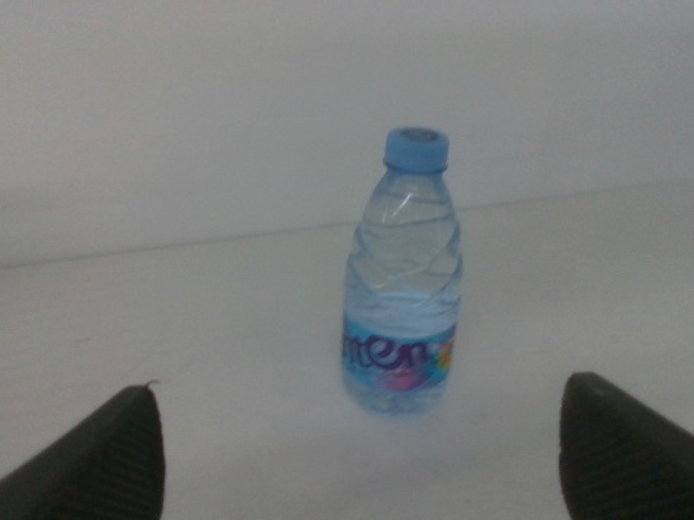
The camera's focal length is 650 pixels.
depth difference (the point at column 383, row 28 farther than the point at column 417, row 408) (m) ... 0.158
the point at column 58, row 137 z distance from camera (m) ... 0.483
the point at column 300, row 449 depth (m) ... 0.355
